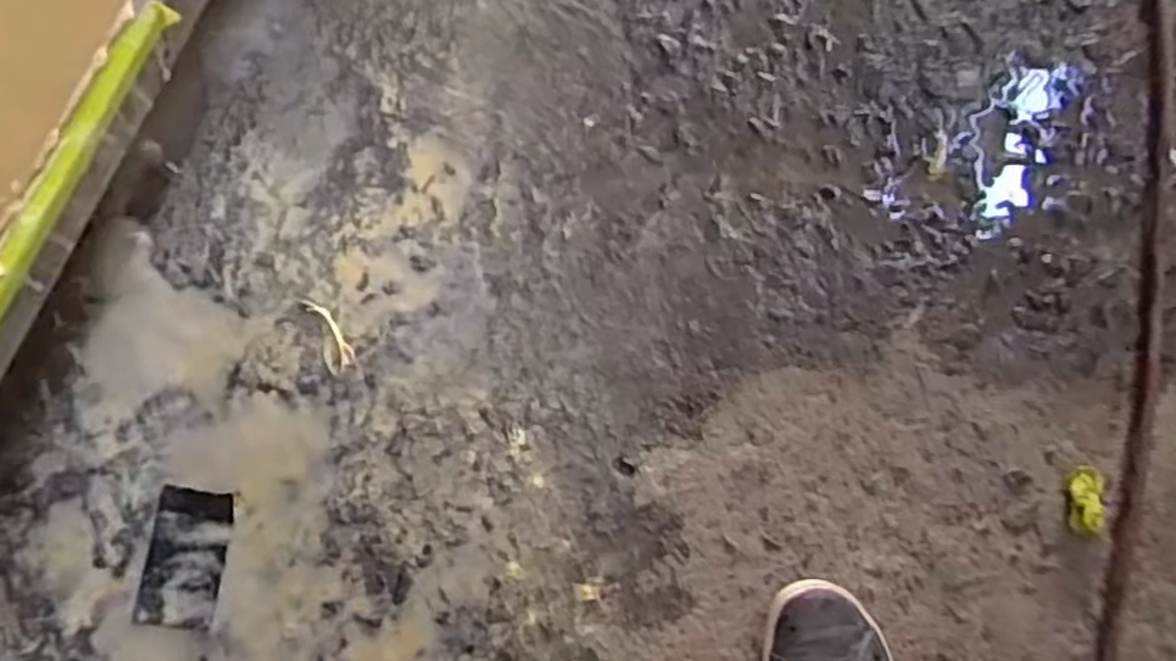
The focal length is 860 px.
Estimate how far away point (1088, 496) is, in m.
0.74
